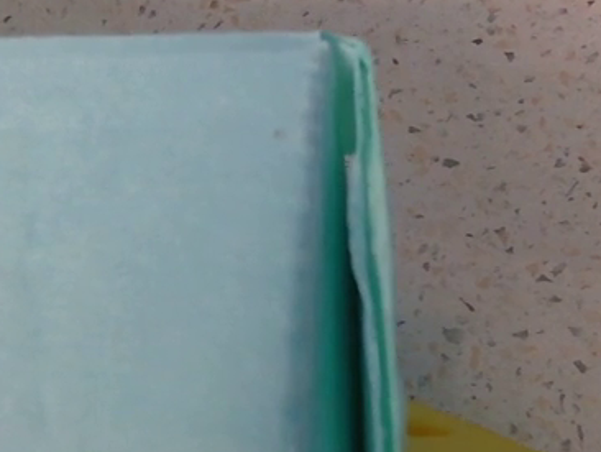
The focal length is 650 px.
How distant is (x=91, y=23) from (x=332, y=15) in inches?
2.48

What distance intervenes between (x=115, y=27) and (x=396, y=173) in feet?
0.270

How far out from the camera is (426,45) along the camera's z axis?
6.10 inches

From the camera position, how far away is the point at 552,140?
146 mm

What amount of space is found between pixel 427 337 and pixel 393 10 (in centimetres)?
8.1

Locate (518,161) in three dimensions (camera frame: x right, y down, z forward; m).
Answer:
(0.051, -0.015, 0.146)

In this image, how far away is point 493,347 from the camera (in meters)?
0.138

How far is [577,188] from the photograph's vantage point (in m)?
0.143

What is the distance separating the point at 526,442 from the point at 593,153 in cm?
6.6

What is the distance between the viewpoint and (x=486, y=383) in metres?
0.136

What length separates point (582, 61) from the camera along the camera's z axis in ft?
0.488

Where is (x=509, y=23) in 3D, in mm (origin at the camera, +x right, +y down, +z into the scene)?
(52, -50, 153)

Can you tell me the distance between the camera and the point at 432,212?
0.146 metres

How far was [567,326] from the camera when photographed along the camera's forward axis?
13.7 centimetres

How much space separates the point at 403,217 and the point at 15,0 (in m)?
0.118

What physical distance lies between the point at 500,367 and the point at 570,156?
5.1 cm

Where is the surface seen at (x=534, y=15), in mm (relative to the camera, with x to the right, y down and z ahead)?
(58, -52, 153)

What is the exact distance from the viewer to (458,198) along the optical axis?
0.146 meters
